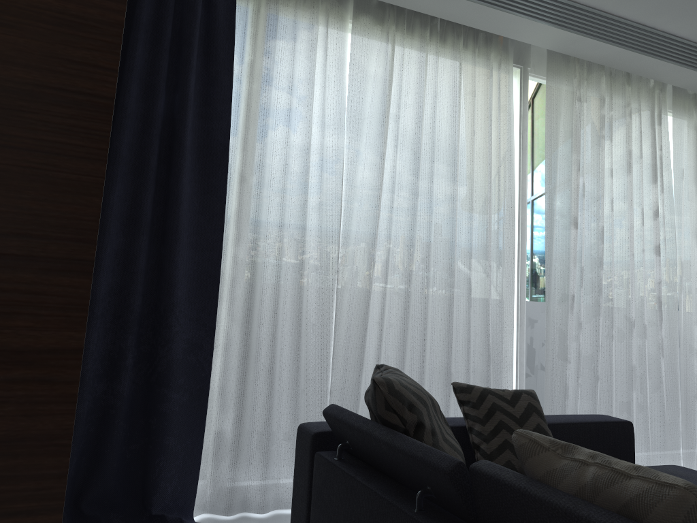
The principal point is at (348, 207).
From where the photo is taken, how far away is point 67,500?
2356mm

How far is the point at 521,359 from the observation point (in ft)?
11.5

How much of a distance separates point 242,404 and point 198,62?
1581 millimetres

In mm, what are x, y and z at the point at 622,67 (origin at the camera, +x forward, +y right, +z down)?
(3839, 1749, -894)

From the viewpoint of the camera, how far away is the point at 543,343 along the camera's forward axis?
3.70m

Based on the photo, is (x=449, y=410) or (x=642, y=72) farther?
(x=642, y=72)

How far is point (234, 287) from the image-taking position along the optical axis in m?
2.82

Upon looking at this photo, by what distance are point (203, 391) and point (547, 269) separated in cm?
204

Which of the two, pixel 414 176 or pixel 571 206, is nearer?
pixel 414 176

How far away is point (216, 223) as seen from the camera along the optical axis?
2723 mm

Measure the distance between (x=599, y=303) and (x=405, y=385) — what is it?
211cm

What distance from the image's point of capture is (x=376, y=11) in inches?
130

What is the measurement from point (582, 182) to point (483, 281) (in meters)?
0.95

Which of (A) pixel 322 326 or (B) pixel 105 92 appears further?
(A) pixel 322 326

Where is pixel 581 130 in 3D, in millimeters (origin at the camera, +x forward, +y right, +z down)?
(3754, 1456, -483)

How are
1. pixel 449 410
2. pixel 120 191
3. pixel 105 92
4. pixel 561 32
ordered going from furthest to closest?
pixel 561 32 > pixel 449 410 > pixel 120 191 > pixel 105 92

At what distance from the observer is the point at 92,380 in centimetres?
241

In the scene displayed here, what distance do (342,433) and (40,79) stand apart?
1537mm

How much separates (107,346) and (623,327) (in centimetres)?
296

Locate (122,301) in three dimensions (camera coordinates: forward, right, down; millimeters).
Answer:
(2514, -943, 391)

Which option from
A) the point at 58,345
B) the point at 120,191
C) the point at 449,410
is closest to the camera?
the point at 58,345

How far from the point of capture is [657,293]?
3.81 meters

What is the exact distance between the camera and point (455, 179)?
3.32 m
